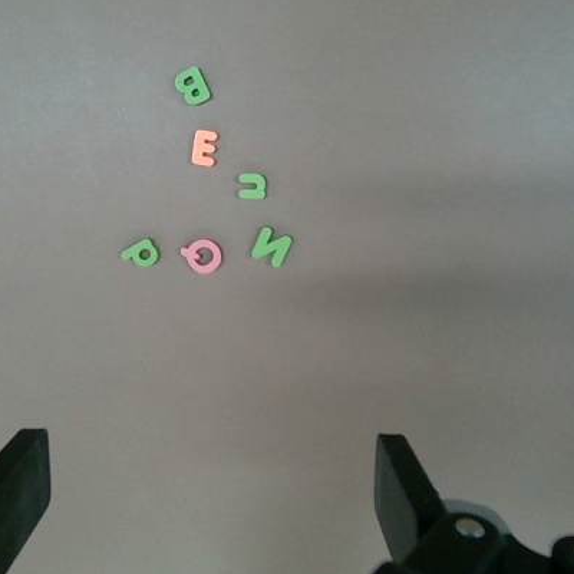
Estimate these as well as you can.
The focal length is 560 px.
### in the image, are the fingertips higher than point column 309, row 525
Yes.

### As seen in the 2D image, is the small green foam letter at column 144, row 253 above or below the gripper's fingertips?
Above.

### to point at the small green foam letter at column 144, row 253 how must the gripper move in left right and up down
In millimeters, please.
Left: 91 millimetres; up: 28 millimetres.

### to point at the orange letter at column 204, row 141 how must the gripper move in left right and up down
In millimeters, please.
Left: 31 millimetres; up: 132 millimetres.

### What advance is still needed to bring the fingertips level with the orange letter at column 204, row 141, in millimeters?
358 millimetres.

